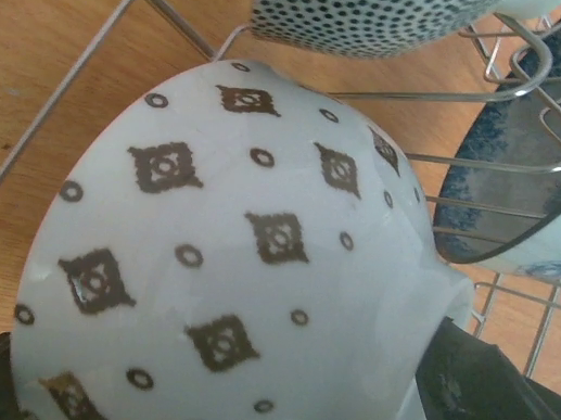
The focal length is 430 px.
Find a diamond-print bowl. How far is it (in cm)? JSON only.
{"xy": [237, 293], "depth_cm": 6.7}
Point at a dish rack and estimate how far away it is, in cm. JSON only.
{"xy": [494, 288], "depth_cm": 27.8}
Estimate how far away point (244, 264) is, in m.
0.068
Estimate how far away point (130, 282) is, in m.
0.068
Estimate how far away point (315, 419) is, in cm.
7.1
